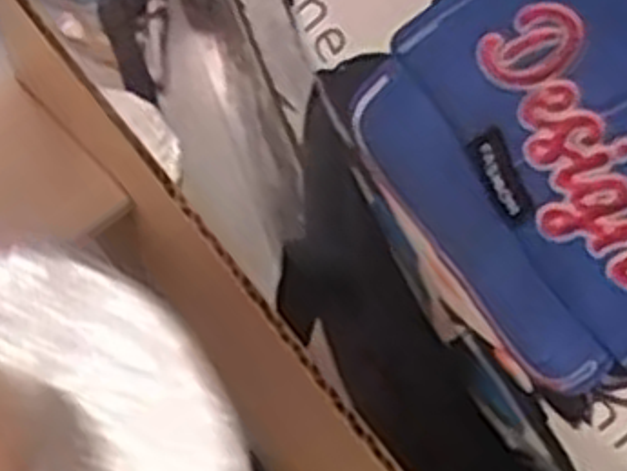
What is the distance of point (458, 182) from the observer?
0.261m

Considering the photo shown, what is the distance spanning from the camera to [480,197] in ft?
0.838

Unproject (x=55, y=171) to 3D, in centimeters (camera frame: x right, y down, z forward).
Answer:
(-8.5, -2.1, 37.2)

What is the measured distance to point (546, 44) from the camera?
9.91 inches

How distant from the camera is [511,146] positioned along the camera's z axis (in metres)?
0.249

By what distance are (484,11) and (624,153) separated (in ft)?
0.157

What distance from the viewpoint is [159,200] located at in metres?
0.381

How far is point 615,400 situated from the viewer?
0.253 metres

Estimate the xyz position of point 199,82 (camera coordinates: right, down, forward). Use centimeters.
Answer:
(-8.5, -11.3, 83.6)

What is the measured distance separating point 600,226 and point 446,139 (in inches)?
1.72

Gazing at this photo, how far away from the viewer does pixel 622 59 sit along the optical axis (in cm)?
24.1

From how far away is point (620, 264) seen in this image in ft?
0.751

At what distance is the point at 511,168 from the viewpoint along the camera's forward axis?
24.6 cm

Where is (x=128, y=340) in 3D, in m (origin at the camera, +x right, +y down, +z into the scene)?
(-0.042, 0.024, 0.260)
